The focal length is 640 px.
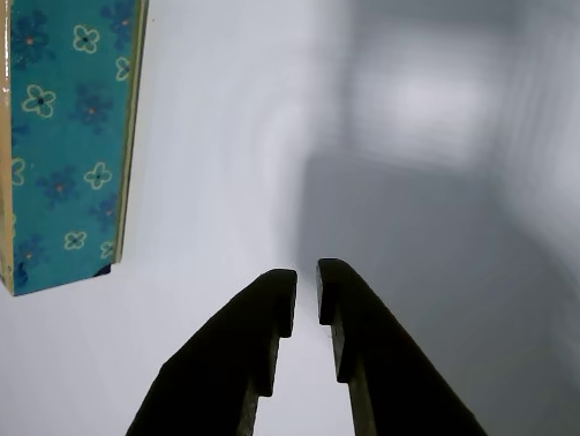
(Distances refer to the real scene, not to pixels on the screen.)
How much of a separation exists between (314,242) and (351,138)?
34 mm

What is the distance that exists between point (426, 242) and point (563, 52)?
0.064 meters

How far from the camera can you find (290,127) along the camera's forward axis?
0.631 feet

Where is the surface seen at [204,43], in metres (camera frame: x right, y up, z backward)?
(-0.030, 0.061, -0.212)

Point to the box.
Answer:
(68, 134)

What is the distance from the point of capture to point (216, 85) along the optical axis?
0.211m

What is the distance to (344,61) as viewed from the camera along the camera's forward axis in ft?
0.578

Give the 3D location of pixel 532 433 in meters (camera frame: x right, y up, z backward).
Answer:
(0.062, -0.055, -0.144)

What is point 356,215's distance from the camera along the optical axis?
0.181m

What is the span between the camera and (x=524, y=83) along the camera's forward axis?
0.141m

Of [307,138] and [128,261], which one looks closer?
[307,138]

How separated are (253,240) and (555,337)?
0.105 m

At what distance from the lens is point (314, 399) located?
0.636 feet

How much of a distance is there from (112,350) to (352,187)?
0.502ft

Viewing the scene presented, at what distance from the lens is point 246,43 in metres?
0.199

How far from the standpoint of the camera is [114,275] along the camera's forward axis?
270 mm

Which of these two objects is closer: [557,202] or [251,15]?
[557,202]
